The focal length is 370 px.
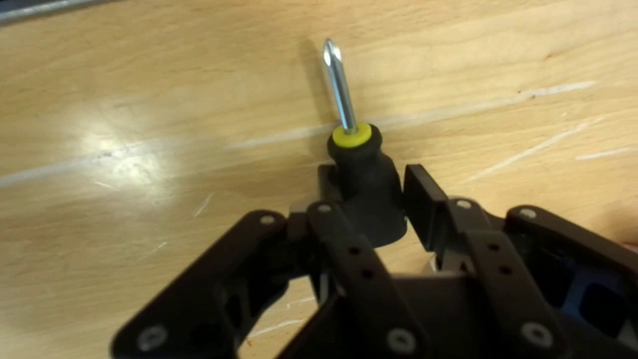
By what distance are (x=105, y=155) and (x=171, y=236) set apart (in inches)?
2.13

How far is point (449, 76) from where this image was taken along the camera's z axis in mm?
170

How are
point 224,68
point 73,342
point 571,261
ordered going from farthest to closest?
point 73,342 → point 224,68 → point 571,261

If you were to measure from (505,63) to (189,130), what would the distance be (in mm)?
149

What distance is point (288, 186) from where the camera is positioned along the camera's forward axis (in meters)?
0.191

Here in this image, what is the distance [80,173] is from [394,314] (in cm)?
16.5

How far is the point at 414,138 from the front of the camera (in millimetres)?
185

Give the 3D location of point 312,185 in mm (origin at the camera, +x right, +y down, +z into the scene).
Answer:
(-3, 3, 191)

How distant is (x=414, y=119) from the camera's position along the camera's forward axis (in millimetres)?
180

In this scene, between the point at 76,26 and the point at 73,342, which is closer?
the point at 76,26

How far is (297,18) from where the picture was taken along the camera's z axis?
149 millimetres

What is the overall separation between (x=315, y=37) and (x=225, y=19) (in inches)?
1.47

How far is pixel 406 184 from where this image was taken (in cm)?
16.6

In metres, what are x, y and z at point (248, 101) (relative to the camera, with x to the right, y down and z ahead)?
(-0.032, -0.036, 0.165)

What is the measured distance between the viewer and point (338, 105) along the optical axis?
0.162 metres

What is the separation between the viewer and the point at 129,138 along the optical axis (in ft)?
0.548

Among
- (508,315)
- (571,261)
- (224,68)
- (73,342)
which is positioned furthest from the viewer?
(73,342)

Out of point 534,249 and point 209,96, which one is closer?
point 534,249

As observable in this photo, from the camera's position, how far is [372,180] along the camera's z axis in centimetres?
15.9

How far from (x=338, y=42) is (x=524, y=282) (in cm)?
11.7

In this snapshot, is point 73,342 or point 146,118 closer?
point 146,118

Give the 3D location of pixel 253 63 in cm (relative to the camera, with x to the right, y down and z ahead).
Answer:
(-2.8, -5.0, 15.6)

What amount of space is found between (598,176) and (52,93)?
28.1cm
